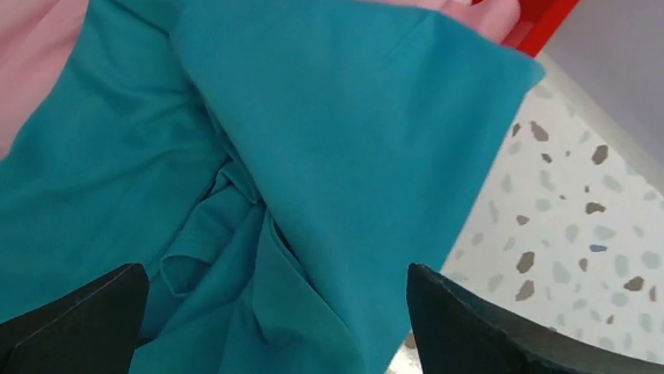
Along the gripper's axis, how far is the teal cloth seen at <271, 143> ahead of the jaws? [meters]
~0.070 m
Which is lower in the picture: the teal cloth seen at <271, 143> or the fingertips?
the fingertips
